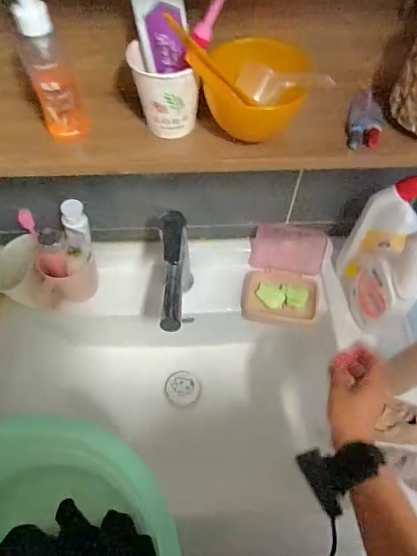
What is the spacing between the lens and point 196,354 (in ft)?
2.60

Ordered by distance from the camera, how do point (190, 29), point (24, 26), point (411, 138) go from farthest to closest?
point (411, 138)
point (190, 29)
point (24, 26)

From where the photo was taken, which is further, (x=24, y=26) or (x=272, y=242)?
(x=272, y=242)

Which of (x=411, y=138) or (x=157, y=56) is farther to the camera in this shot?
(x=411, y=138)

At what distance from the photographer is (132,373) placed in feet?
2.53

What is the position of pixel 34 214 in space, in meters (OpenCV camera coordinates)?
(-0.254, -0.093, 0.598)

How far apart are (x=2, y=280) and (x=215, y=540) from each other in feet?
1.83

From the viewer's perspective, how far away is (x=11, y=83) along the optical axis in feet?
1.56

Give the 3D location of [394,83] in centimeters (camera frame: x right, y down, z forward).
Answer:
(19.9, -20.9, 44.0)

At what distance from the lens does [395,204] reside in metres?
0.57

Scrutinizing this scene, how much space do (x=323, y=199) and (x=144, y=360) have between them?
1.430ft

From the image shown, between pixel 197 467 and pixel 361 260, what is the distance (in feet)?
1.53

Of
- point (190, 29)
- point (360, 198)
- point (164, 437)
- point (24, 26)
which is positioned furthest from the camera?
point (164, 437)

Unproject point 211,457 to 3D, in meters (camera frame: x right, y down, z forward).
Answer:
(0.006, 0.327, 0.749)

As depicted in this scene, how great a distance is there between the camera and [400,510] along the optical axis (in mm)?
392

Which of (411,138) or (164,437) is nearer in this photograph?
(411,138)

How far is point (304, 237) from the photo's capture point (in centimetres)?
71.3

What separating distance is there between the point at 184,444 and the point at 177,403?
2.89 inches

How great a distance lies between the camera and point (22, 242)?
0.68m

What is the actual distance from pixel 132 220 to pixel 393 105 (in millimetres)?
443

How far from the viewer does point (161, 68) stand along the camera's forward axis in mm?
404

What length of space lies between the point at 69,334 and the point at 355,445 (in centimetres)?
52.2

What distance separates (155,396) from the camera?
0.77 metres
